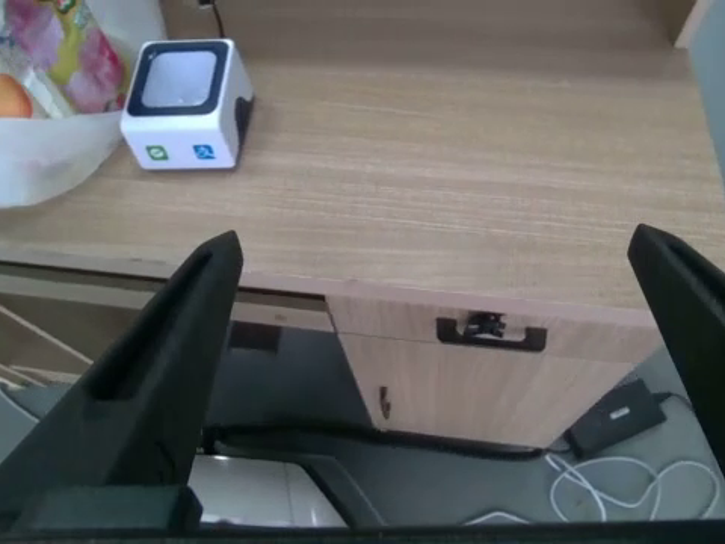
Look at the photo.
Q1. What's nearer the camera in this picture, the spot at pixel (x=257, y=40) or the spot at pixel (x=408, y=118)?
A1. the spot at pixel (x=408, y=118)

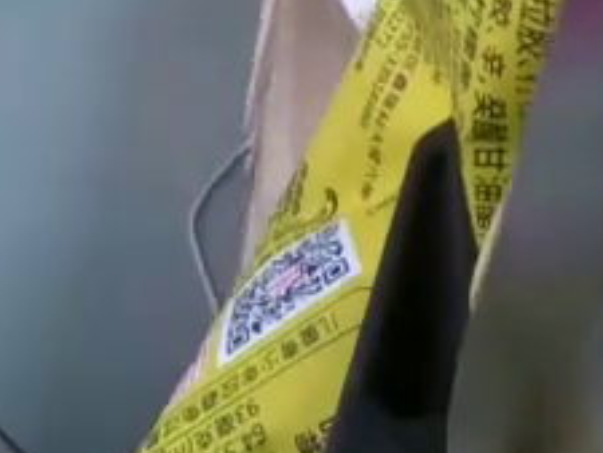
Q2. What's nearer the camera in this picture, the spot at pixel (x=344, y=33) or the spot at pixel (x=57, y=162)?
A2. the spot at pixel (x=344, y=33)

